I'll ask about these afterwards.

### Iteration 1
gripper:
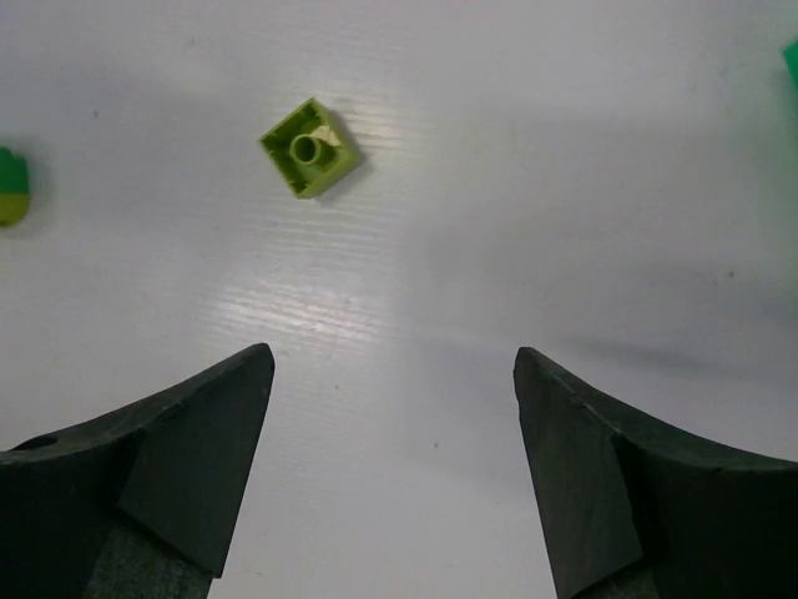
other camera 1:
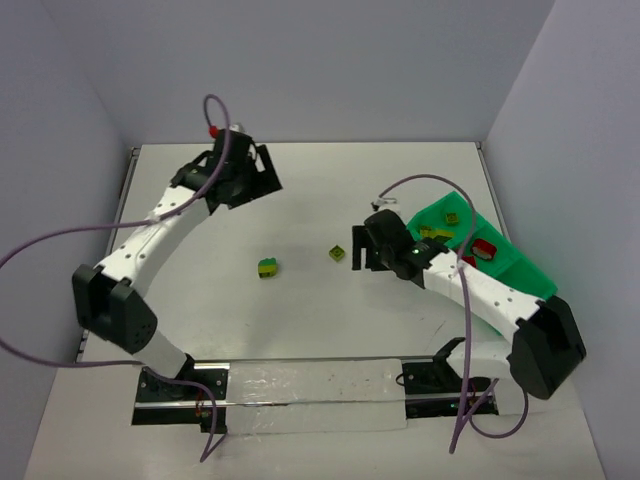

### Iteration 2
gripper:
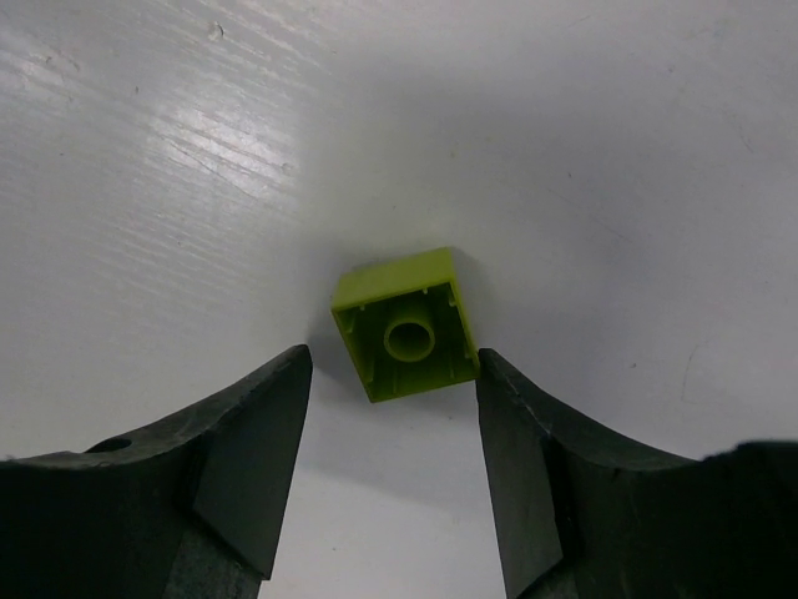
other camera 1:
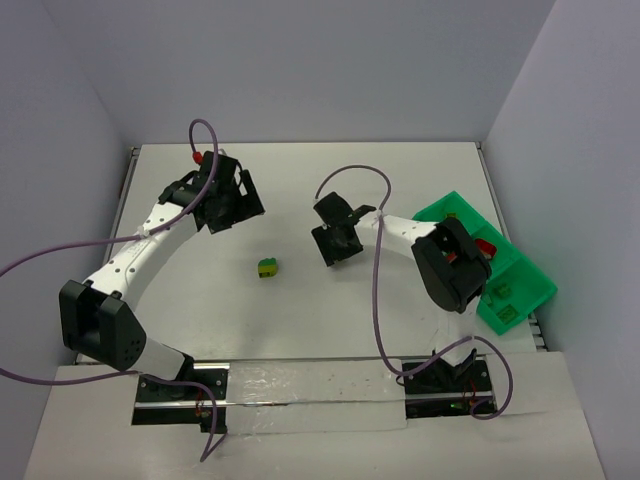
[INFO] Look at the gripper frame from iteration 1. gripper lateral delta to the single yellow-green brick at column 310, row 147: 0.041 metres left
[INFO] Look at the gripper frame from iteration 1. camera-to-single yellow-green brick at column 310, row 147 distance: 0.225 metres
